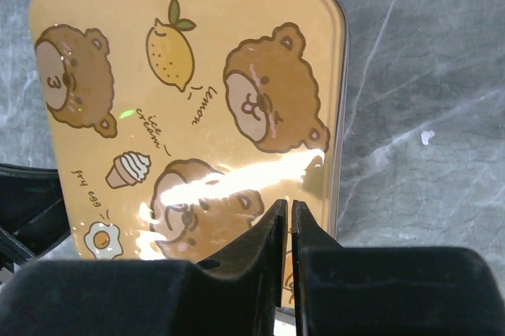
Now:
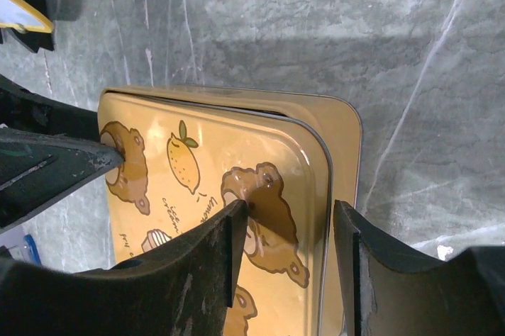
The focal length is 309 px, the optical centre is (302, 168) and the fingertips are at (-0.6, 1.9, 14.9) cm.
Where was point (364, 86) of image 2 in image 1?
out of view
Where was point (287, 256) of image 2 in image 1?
[306, 124]
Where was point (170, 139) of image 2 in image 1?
[153, 28]
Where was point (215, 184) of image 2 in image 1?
[216, 70]
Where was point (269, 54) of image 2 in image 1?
out of view
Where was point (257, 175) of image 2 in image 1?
[274, 42]
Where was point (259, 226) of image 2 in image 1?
[271, 102]
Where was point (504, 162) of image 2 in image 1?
[473, 45]
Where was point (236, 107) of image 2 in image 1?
out of view
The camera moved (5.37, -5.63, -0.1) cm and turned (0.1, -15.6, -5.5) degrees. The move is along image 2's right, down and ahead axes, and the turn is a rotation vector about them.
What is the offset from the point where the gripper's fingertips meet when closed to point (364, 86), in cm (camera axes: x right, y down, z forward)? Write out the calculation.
Match in image 1: out of view, so can't triangulate
Depth by eye ≈ 17.1 cm
Right of the camera = (x − centre x) × depth ÷ focal length = (364 − 302) × 17.1 ÷ 309 = 3.4 cm
Down from the camera = (y − centre y) × depth ÷ focal length = (86 − 168) × 17.1 ÷ 309 = -4.5 cm
Offset = (right, down, depth) − fingertips = (3.4, -4.5, 17.1) − (-0.6, 1.9, 14.9) = (4.0, -6.4, 2.2) cm
Between the fingers? no
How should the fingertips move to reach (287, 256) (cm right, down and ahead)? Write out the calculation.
Match in image 1: (306, 124)
Lens distortion: small
Corrected for the turn = (306, 124) rotated by (-0.1, 15.6, 5.5) degrees = (397, 127)
Parallax in y = 127 − 256 = -129 px
Pixels from centre = 127 − 168 = -41 px
Depth = (focal length × move down − pixels from centre × move ahead) ÷ parallax = (309 × (-5.63) − (-41) × (-0.1)) ÷ (-129) = (-1739.67 − 4.1) ÷ (-129) = -1743.77 ÷ (-129) = 13.5 cm
Right of the camera = (x − centre x) × depth ÷ focal length = (287 − 302) × 13.5 ÷ 309 = -0.7 cm
Down from the camera = (y − centre y) × depth ÷ focal length = (256 − 168) × 13.5 ÷ 309 = 3.8 cm
Offset = (right, down, depth) − fingertips = (-0.7, 3.8, 13.5) − (-0.6, 1.9, 14.9) = (-0.1, 1.9, -1.4) cm
Between the fingers? yes
